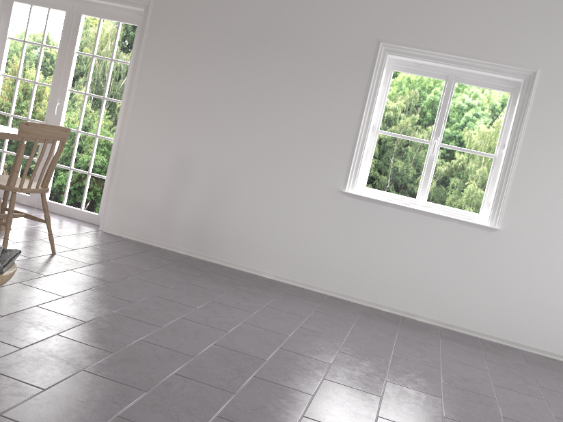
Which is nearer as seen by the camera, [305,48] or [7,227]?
[7,227]

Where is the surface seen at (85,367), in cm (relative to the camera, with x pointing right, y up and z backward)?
(-83, -66, -260)

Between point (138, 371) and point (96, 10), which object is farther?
point (96, 10)

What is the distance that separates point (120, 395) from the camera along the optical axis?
2.43m

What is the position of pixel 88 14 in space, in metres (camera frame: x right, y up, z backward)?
(-1.79, 1.82, -5.59)

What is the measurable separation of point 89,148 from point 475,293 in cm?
366

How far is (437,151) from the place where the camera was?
4.89 metres

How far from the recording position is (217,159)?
516cm

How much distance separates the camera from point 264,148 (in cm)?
505

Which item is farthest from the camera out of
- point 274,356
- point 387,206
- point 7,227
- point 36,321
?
point 387,206

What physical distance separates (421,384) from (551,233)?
190 cm

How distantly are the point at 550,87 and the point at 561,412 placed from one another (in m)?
2.36

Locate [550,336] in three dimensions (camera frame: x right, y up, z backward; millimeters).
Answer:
(2029, -950, -4575)

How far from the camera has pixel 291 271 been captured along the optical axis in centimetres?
504

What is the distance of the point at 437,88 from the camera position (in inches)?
192

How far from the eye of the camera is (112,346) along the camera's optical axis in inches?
114

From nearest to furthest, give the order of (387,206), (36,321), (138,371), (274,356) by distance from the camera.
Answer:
(138,371), (36,321), (274,356), (387,206)

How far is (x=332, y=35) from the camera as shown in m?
4.86

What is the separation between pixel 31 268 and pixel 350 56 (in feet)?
9.34

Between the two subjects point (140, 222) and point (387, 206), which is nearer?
point (387, 206)

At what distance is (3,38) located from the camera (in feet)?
19.2

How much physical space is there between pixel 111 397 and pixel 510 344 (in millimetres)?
3314

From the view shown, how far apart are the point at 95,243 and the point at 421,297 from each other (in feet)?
8.67
